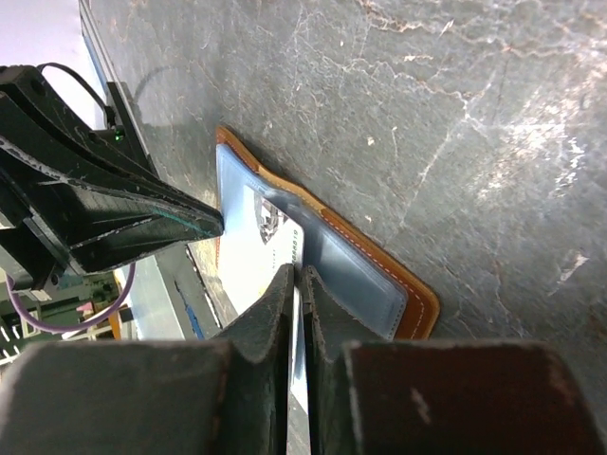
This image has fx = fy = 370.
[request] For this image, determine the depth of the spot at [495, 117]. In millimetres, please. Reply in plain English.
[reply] The spot at [495, 117] sits 86 mm from the camera.
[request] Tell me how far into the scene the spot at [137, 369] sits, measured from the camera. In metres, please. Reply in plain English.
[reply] The camera sees the spot at [137, 369] at a depth of 0.03 m.
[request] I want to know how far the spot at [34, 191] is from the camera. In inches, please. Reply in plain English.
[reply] The depth of the spot at [34, 191] is 7 in.
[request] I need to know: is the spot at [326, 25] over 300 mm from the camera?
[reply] no
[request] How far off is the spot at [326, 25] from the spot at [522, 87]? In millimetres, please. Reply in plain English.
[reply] The real-world distance between the spot at [522, 87] and the spot at [326, 25] is approximately 72 mm.
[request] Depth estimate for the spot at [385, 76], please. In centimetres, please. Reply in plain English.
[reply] Along the camera's viewing axis, the spot at [385, 76] is 11 cm out.
